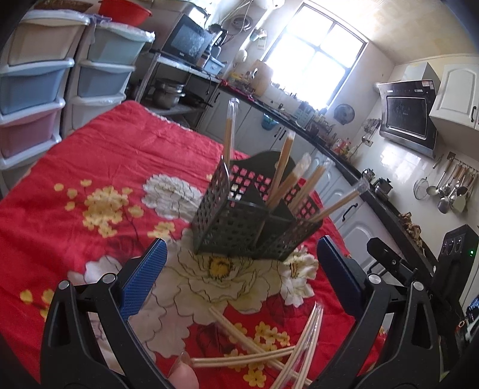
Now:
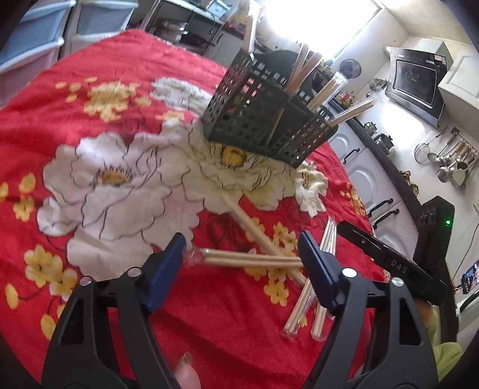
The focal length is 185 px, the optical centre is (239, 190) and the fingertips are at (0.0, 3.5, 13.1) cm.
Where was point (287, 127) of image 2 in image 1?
[270, 233]
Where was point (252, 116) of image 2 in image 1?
[235, 231]
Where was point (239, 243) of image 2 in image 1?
[223, 346]
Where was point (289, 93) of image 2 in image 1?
[269, 209]
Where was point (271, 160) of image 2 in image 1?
[257, 263]
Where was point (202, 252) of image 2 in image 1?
[191, 360]
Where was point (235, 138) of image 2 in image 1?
[222, 248]
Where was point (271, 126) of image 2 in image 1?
[255, 235]
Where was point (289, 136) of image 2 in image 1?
[274, 239]
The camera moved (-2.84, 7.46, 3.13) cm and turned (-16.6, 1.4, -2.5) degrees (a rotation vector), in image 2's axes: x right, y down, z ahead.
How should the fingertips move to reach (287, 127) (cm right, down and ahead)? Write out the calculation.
Same point in image 1: (270, 233)
Lens distortion: too large to triangulate
Estimated depth ≈ 23.9 cm
Right of the camera ≈ 6.7 cm
Down from the camera ≈ -8.7 cm
Offset = (right, down, depth) - fingertips = (6.7, -8.7, 23.9) - (0.0, 3.5, 13.1) = (6.7, -12.2, 10.8) cm
Between the fingers? no
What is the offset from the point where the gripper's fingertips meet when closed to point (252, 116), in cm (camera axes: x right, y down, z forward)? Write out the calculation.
Same point in image 1: (235, 231)
Lens distortion: too large to triangulate
Estimated depth ≈ 21.5 cm
Right of the camera ≈ 1.6 cm
Down from the camera ≈ -9.2 cm
Offset = (right, down, depth) - fingertips = (1.6, -9.2, 21.5) - (0.0, 3.5, 13.1) = (1.6, -12.7, 8.4) cm
Between the fingers? no
